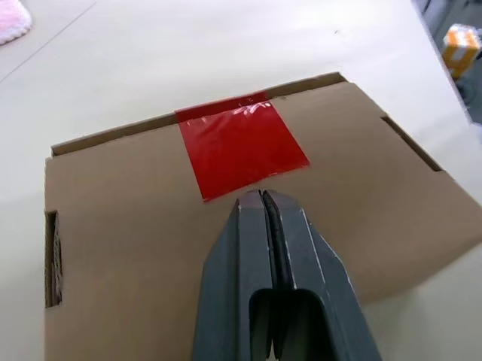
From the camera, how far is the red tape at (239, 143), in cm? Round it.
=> approx. 13 centimetres
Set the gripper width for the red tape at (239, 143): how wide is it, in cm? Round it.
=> approx. 5 centimetres
